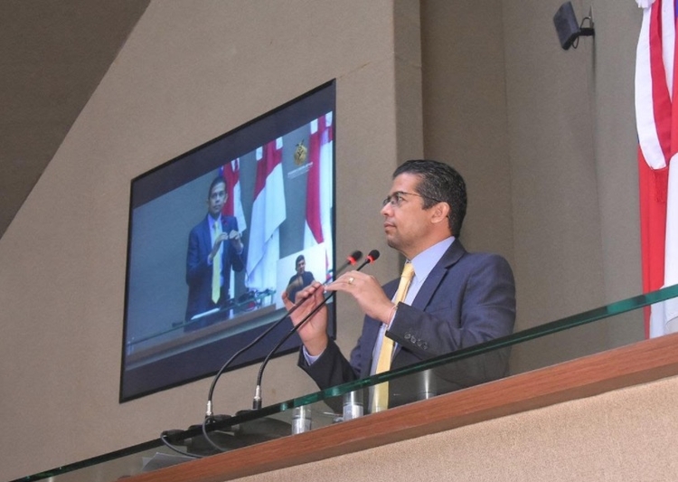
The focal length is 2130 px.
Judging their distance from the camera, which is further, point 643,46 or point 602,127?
point 602,127

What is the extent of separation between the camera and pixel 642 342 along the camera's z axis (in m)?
2.27

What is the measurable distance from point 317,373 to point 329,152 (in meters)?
2.35

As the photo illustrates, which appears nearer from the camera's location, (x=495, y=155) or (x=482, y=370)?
(x=482, y=370)

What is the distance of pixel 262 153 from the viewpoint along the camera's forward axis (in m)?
8.30

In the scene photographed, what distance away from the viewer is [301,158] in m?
7.89

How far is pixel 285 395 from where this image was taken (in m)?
7.34

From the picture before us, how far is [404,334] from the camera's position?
4.55 metres

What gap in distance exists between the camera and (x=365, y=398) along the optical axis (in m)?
2.88

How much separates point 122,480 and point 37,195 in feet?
25.0

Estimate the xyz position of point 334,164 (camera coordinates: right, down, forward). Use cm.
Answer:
(-1, -27, 758)

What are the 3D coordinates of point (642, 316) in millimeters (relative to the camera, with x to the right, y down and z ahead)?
(323, 81, 2262)

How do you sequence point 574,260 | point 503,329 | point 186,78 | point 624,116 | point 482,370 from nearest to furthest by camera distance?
1. point 482,370
2. point 503,329
3. point 624,116
4. point 574,260
5. point 186,78

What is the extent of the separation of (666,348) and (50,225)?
8.73 m

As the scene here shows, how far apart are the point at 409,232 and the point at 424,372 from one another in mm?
3034

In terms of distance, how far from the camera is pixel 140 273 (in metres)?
9.30

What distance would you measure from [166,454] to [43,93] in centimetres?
734

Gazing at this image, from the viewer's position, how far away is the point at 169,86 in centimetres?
965

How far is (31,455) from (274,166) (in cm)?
245

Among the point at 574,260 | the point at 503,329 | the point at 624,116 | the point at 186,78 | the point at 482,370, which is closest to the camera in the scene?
the point at 482,370

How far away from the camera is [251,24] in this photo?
883 centimetres

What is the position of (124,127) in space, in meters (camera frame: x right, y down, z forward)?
(-1.02, -0.54, 10.13)
